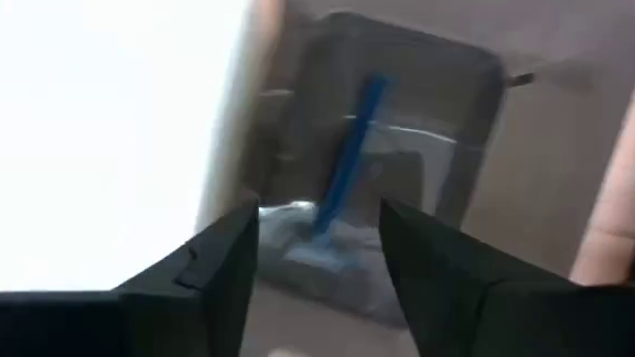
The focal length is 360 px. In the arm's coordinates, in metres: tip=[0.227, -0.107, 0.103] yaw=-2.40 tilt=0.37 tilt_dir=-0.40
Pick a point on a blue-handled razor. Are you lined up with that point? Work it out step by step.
Blue-handled razor: pixel (344, 170)
Spot straight below the gripper: (339, 184)
Error right in the image ≈ 0.002 m
Error up in the image ≈ 0.009 m
Image right, in the arm's axes = (cos(yaw), sin(yaw)) = (cos(-2.40), sin(-2.40)) = (-0.737, -0.675)
Image up, in the arm's axes = (-sin(yaw), cos(yaw)) = (0.675, -0.737)
Move = error right * image right + error up * image up = 0.002 * (-0.737, -0.675) + 0.009 * (0.675, -0.737) = (0.005, -0.008) m
Goal = tip + move = (0.227, -0.107) + (0.005, -0.008) = (0.232, -0.115) m
Distance to move = sqrt(0.005^2 + (-0.008)^2) = 0.009 m
Lined up (within 0.02 m)? 0.009 < 0.02, so yes
